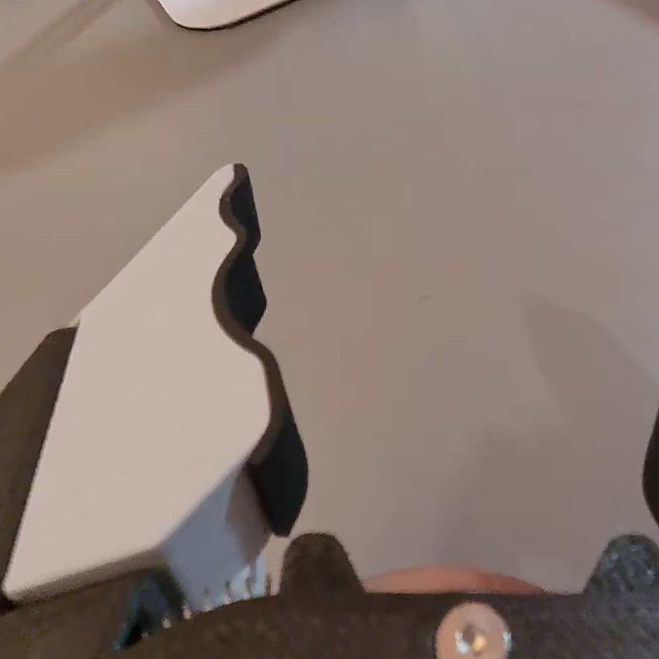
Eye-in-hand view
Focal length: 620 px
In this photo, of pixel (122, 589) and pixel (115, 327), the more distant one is pixel (115, 327).
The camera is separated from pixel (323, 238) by 24.9 centimetres.
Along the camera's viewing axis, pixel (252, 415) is 8.1 centimetres out.
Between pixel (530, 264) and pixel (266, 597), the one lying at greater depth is pixel (530, 264).
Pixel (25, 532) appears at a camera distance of 7.6 centimetres.
